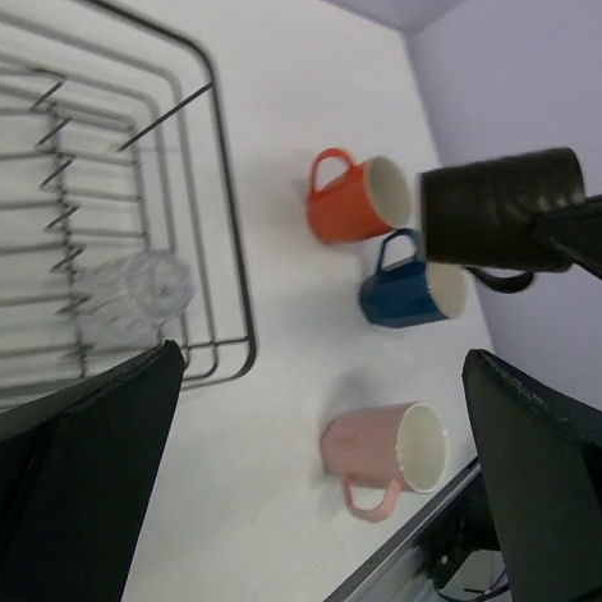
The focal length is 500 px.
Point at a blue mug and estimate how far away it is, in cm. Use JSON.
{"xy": [412, 292], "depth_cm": 55.3}
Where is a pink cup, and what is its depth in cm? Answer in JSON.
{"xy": [389, 447], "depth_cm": 44.6}
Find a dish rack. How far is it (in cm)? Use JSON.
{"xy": [82, 155], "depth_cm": 40.1}
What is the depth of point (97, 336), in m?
0.379
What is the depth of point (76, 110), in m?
0.404
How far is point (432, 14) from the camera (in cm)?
84.1
